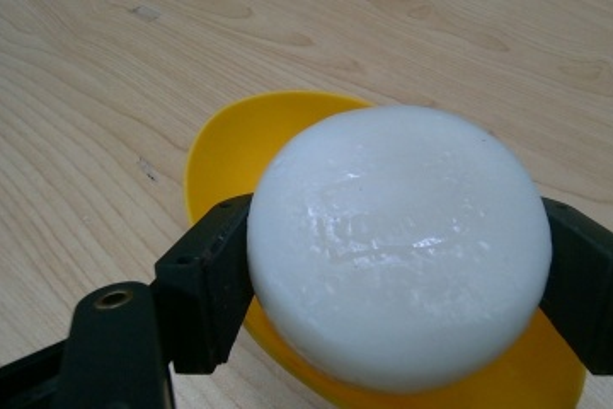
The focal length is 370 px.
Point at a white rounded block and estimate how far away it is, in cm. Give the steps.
Position in the image: (399, 234)
Opposite edges: (251, 262), (549, 235)
Apparent size = sqrt((549 - 251)**2 + (262 - 235)**2) = 299 px
True size ~ 6.3 cm
Distance = focal length * true size / apparent size = 370 * 6.3 / 299 = 7.8 cm
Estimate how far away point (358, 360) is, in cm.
6.6
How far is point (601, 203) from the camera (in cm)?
16.2
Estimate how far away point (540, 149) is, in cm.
17.6
